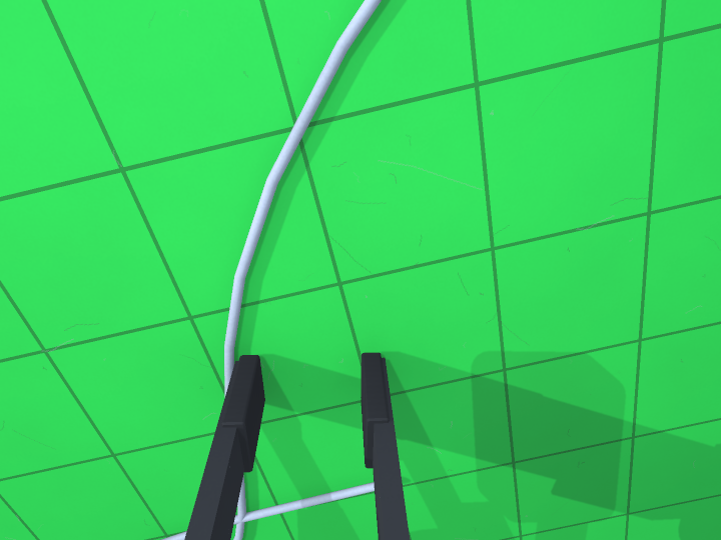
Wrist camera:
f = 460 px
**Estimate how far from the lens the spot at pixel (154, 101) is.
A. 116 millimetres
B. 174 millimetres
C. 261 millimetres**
A

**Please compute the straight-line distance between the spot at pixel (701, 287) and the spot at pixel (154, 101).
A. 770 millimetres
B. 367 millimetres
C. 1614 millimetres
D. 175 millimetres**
D

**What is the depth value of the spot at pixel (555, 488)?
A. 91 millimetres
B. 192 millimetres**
B

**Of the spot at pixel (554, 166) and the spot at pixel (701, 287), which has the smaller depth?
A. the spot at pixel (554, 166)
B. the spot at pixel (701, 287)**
A

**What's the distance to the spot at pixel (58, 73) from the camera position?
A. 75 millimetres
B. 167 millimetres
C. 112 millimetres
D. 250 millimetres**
C

